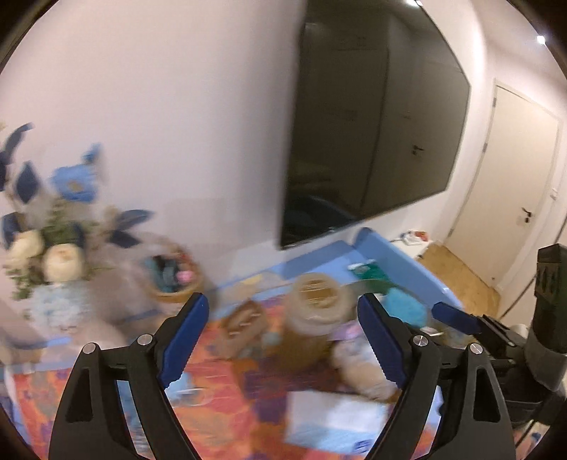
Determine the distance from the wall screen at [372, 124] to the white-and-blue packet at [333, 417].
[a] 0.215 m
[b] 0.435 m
[b]
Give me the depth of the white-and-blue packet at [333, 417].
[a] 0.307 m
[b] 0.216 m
[b]
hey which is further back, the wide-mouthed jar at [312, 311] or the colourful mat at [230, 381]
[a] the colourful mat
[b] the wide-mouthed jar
[a]
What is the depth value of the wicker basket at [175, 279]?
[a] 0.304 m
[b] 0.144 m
[a]
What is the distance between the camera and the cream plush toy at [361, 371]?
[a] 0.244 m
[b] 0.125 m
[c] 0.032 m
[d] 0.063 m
[a]
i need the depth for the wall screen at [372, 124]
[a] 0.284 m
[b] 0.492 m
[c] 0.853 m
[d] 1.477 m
[a]
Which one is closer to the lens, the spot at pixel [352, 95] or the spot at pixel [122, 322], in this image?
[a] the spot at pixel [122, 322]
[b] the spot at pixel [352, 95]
[b]
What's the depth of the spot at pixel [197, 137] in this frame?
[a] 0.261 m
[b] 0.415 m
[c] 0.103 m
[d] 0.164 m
[a]
